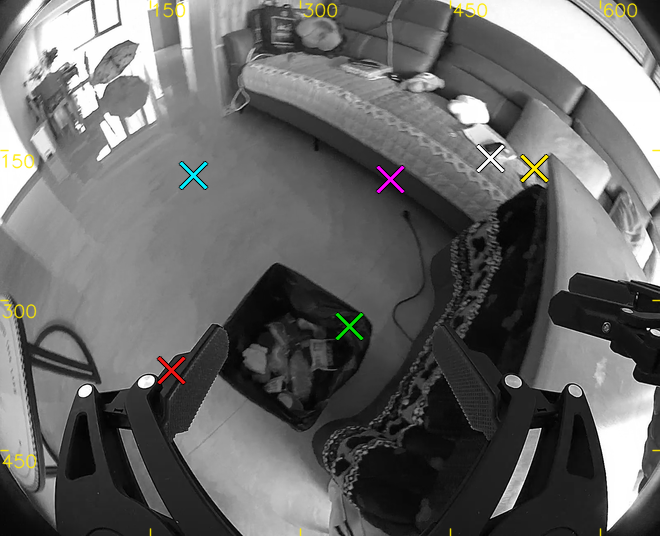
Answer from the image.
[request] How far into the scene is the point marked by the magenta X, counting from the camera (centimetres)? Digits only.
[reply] 98.4
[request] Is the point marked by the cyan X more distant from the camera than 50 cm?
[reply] Yes.
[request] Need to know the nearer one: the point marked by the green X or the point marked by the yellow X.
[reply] point marked by the green X
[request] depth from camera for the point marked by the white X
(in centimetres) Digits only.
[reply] 74.6
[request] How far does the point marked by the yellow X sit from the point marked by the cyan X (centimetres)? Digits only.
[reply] 162.7
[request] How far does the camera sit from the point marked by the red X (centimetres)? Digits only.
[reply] 7.1
